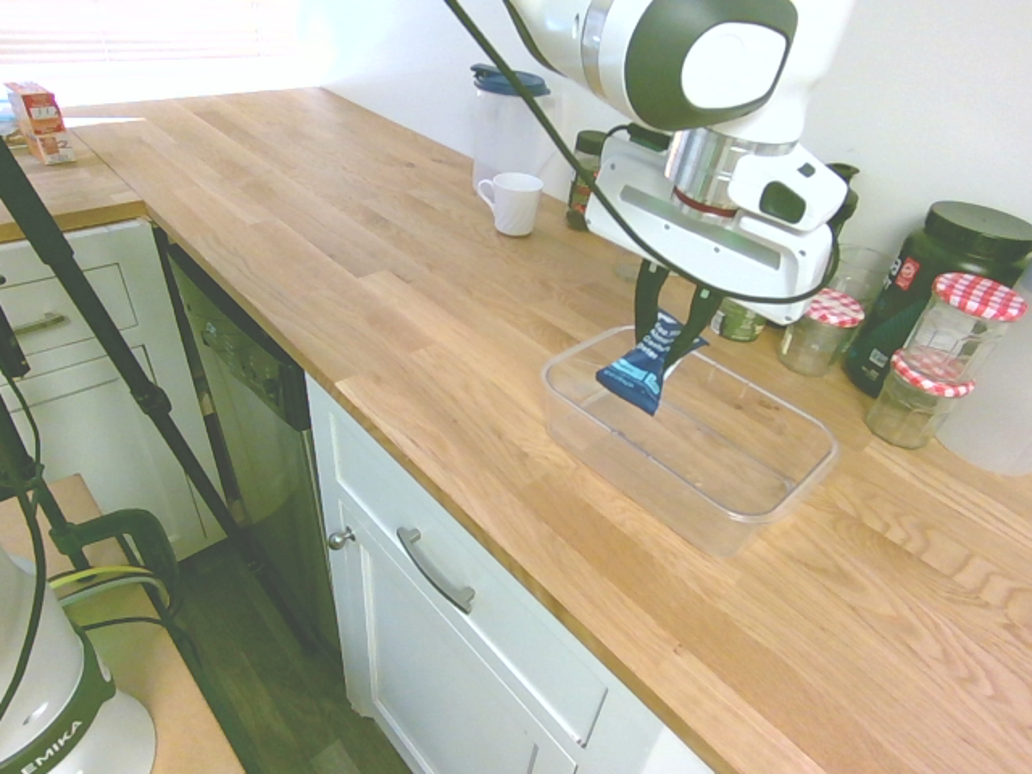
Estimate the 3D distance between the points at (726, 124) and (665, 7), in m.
0.11
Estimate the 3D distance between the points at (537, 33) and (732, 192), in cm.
17.1
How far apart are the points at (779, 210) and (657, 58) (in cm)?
14.9
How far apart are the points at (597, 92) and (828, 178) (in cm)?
17.8
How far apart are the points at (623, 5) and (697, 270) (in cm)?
21.7
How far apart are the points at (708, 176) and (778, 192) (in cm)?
4.8
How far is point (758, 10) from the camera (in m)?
0.33
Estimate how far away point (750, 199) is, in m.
0.43
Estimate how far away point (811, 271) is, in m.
0.44
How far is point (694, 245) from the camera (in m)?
0.50
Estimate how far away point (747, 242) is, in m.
0.47
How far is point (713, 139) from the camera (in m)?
0.42
